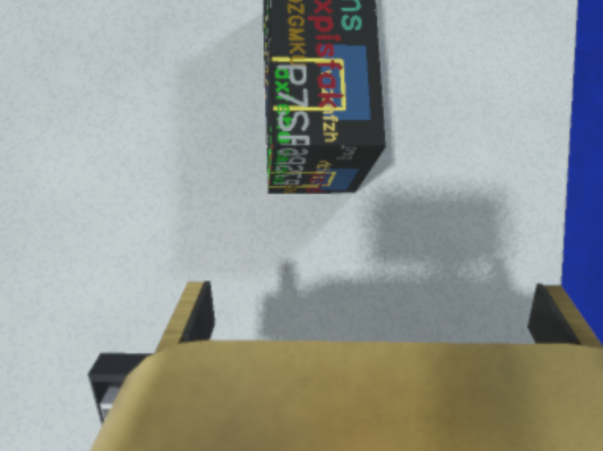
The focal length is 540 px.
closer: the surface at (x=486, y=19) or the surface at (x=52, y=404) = surface at (x=52, y=404)
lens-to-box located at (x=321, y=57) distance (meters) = 0.225
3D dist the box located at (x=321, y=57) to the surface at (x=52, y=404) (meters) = 0.195
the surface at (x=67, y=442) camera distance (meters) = 0.245
